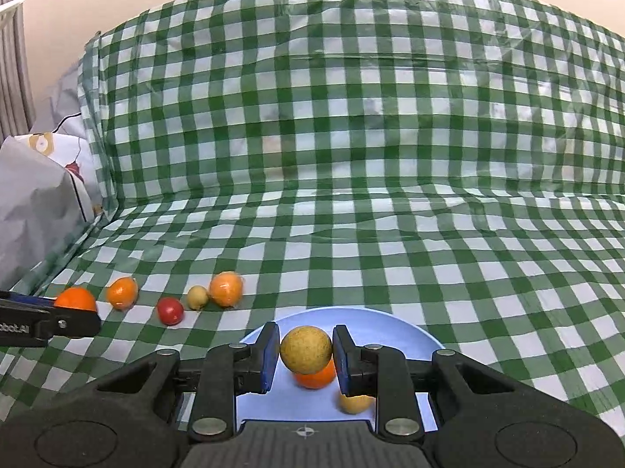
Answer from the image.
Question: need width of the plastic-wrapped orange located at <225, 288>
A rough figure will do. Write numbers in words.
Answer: four centimetres

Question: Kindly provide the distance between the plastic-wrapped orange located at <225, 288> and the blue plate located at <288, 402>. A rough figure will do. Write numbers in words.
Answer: fifteen centimetres

